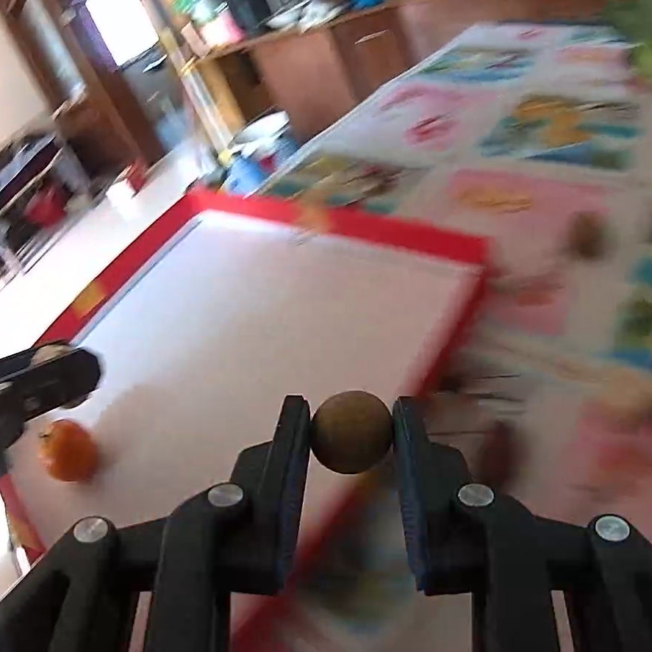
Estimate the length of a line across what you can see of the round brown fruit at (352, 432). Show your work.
Physical size ≈ 2.2 cm
Edges: (352, 390), (352, 475)
Apparent size = 475 - 390 = 85 px
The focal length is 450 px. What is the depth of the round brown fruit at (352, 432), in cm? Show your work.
Distance = focal length * physical size / apparent size = 450 * 2.2 / 85 = 11.6 cm
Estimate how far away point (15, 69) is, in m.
3.230
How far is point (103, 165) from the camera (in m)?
3.628
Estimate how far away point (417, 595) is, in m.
0.134
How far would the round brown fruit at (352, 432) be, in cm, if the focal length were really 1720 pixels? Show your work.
Distance = focal length * physical size / apparent size = 1720 * 2.2 / 85 = 44.5 cm
